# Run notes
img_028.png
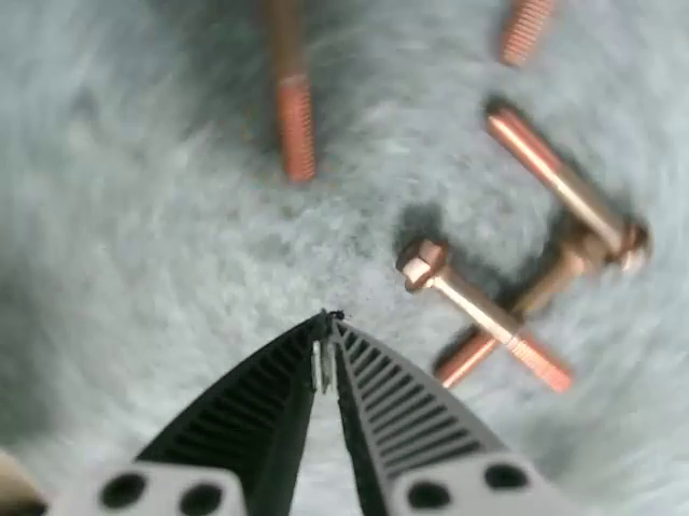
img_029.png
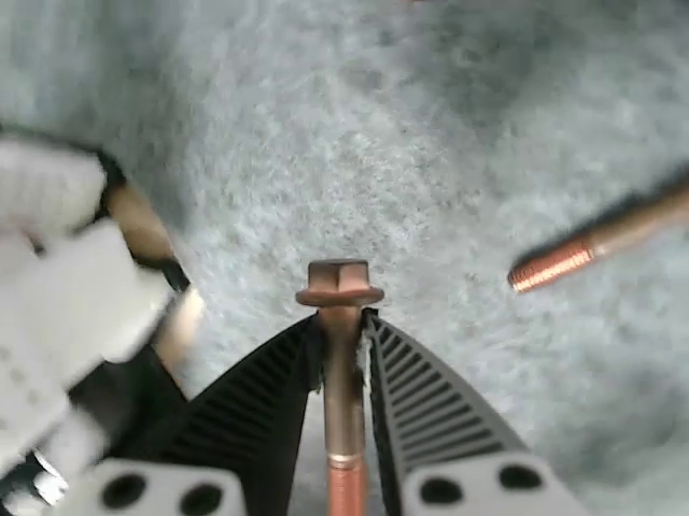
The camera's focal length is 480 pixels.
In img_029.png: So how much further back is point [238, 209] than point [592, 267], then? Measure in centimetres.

3.8

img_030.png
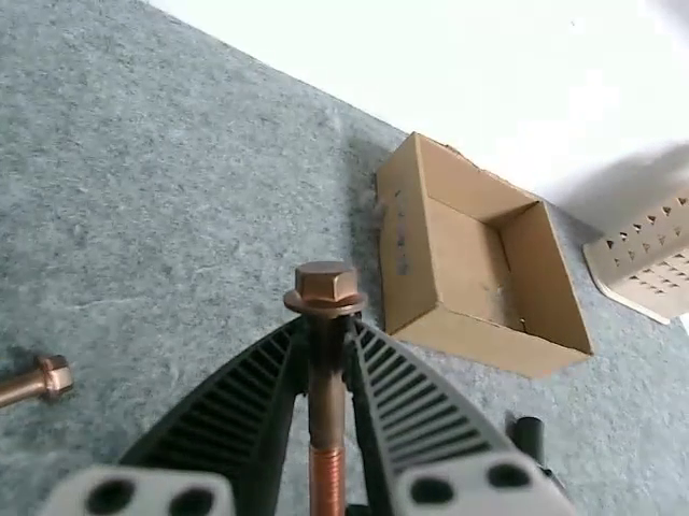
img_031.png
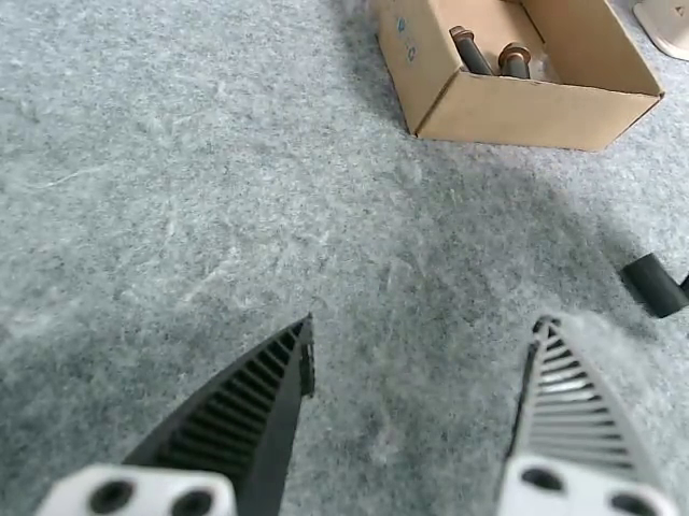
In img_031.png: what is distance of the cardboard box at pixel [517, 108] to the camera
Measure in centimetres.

26.7

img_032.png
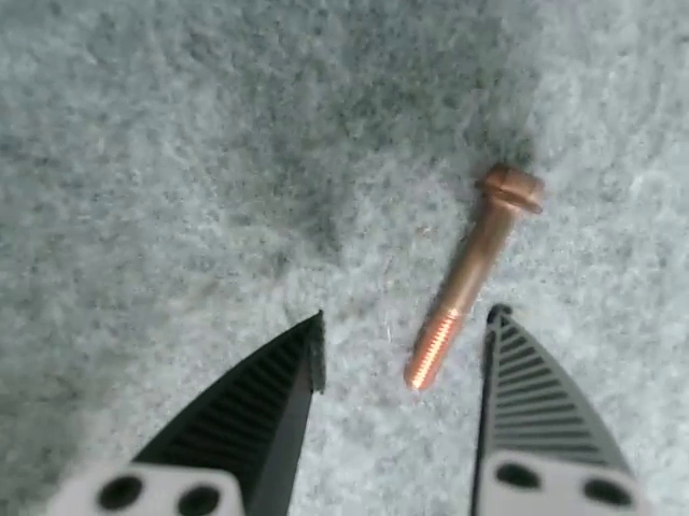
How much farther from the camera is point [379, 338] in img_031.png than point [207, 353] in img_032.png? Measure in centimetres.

6.7

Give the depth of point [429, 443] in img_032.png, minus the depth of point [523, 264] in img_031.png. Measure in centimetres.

-8.4

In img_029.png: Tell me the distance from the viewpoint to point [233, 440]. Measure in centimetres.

8.5

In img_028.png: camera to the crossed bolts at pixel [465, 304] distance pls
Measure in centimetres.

16.6

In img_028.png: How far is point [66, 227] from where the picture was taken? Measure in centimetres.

13.8

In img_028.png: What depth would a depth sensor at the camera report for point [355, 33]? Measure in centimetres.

14.0

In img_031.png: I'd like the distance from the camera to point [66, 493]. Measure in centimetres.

7.1

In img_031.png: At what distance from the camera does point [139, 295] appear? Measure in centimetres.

18.2

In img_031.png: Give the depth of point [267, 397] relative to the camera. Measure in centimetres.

10.2

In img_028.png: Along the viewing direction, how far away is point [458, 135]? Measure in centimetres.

15.6

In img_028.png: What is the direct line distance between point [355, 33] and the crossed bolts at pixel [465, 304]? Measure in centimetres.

9.2

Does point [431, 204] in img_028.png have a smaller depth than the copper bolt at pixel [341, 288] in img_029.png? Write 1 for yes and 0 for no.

0

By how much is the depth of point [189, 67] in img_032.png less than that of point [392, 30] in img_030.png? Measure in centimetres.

26.2

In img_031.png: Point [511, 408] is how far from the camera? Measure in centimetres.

21.0

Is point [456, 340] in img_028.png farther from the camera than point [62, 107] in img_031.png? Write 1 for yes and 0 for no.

0

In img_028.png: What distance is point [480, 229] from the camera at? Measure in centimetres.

16.8

